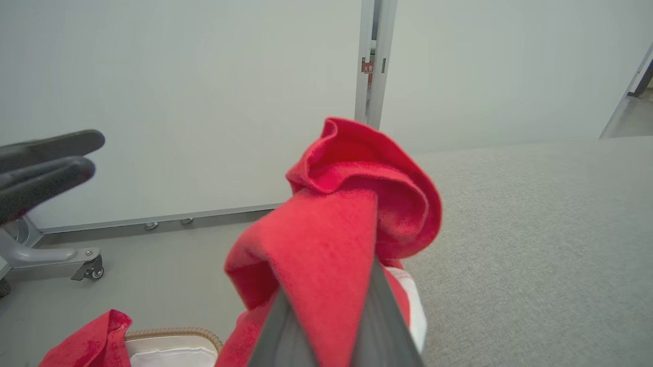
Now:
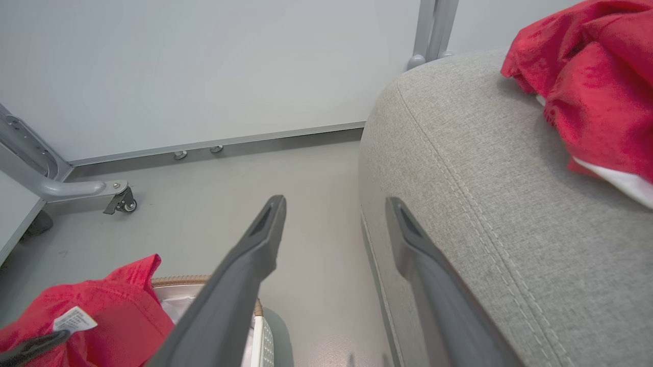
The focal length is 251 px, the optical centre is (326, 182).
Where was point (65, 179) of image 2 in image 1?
[34, 245]
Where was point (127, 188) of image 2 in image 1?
[98, 256]
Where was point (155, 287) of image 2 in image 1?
[127, 341]
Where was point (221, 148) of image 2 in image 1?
[191, 220]
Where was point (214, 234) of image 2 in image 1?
[178, 299]
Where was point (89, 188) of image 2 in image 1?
[61, 255]
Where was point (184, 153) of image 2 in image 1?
[155, 224]
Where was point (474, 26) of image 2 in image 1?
[392, 135]
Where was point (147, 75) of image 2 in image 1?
[139, 159]
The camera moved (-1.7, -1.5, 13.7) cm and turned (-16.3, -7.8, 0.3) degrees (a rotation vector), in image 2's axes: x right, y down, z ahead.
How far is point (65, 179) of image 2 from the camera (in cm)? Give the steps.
Same point in image 1: (34, 245)
Lens distortion: too large to triangulate
Depth by eye ≈ 65.7 cm
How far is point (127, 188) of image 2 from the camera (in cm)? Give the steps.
Same point in image 1: (98, 256)
Lens distortion: too large to triangulate
Depth by eye ≈ 59.8 cm
